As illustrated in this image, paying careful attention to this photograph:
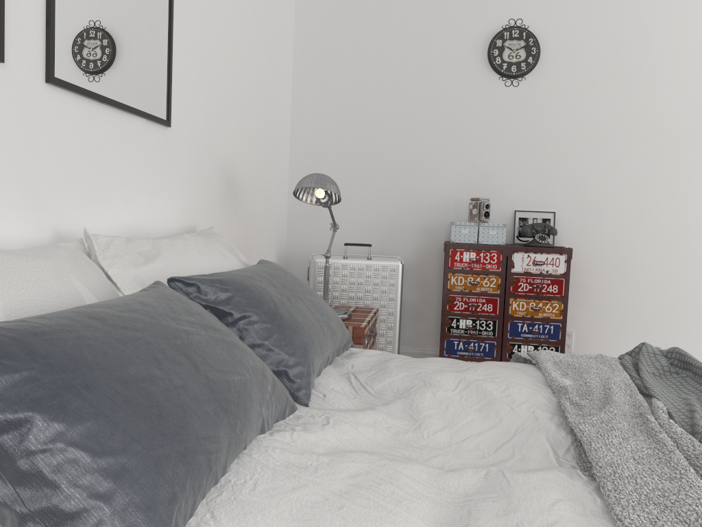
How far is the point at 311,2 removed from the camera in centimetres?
404

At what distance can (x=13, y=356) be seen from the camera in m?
0.81

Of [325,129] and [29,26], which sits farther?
[325,129]

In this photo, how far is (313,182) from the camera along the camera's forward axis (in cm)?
273

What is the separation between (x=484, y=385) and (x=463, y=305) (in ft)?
6.43

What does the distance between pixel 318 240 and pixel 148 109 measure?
6.94ft

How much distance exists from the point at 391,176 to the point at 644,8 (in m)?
1.86

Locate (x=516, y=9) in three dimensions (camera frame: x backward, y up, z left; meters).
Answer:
(-3.86, 1.61, -1.05)

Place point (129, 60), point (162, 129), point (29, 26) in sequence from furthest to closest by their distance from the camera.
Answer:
point (162, 129) → point (129, 60) → point (29, 26)

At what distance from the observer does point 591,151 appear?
3849 millimetres

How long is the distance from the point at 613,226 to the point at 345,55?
6.75 feet

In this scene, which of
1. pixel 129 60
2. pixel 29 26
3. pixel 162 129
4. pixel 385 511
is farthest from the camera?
pixel 162 129

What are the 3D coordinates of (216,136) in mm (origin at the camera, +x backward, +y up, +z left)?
(-2783, 579, 614)

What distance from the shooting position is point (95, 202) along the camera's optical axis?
5.99ft

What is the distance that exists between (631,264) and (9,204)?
3.54m

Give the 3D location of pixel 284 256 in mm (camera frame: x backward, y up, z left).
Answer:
(-4131, 49, 454)

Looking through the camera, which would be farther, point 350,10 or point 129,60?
point 350,10

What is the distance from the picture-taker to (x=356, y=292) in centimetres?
382

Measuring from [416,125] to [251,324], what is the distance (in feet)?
8.79

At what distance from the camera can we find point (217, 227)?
9.35 ft

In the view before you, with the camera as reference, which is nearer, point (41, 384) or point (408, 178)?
point (41, 384)

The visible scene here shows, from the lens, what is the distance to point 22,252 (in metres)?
1.25

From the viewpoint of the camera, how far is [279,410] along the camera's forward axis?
137 centimetres
